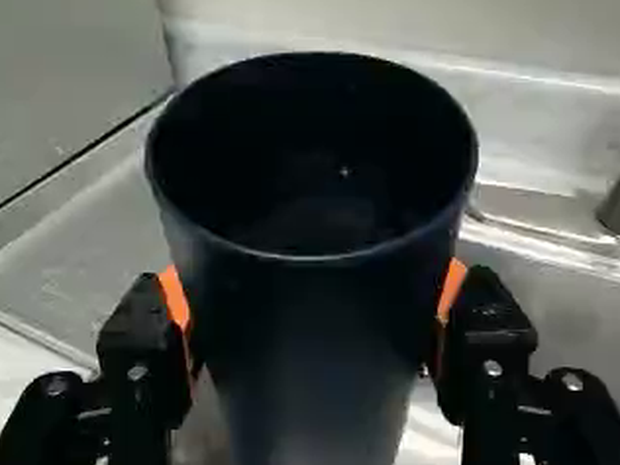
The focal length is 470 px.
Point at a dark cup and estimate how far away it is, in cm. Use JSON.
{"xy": [312, 175], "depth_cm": 17.1}
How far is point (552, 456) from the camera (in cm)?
11.2
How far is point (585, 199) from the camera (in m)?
0.406
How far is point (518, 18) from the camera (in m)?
0.428
